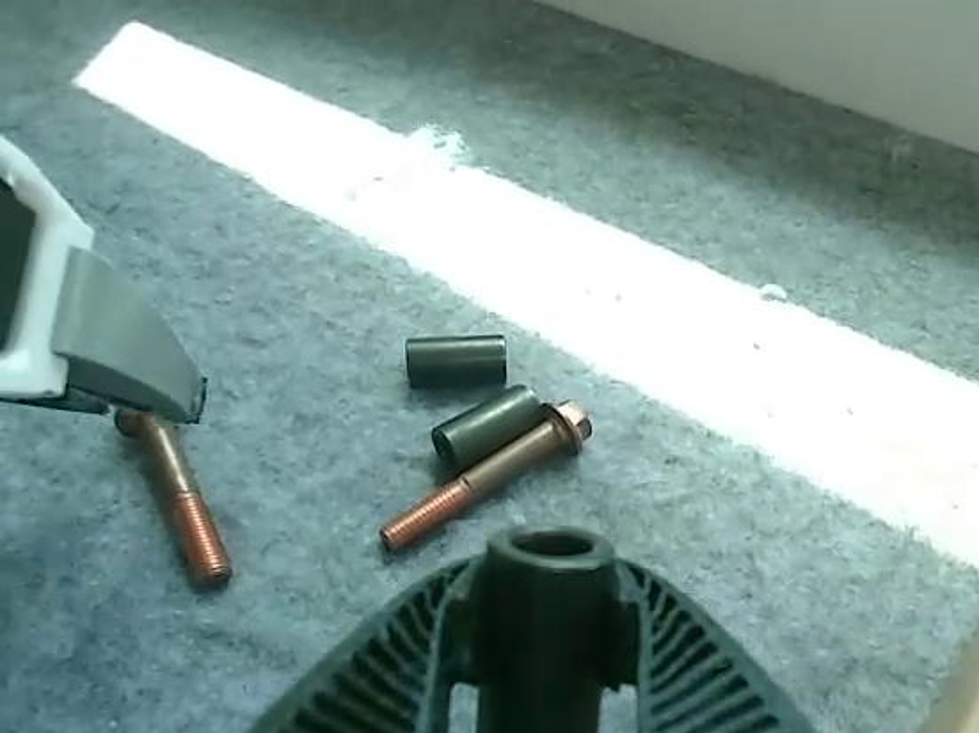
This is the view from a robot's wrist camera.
Work out how long the loose sleeve at 457,361 is. Answer in cm. Use a full sentence.
The longest measurement of the loose sleeve at 457,361 is around 3.4 centimetres.
Tell me the width of the loose sleeve at 457,361 in the real world. Answer in cm. Use a full sentence.
From the image, the width of the loose sleeve at 457,361 is estimated at 1.8 centimetres.
Guess how far the black sleeve at 537,682 is from the lens. Answer in cm. Use a full sentence.
The black sleeve at 537,682 is at a depth of 11.7 centimetres.
